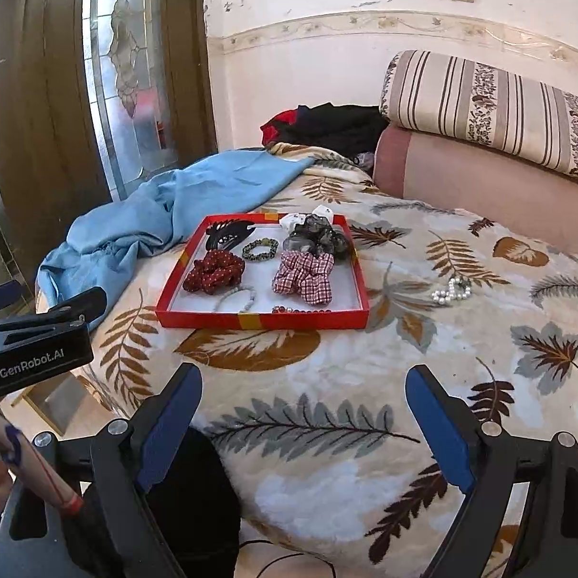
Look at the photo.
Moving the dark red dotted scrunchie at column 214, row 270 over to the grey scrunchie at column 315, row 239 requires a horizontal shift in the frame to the right.
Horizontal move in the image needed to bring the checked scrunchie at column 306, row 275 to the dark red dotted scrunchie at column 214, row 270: left.
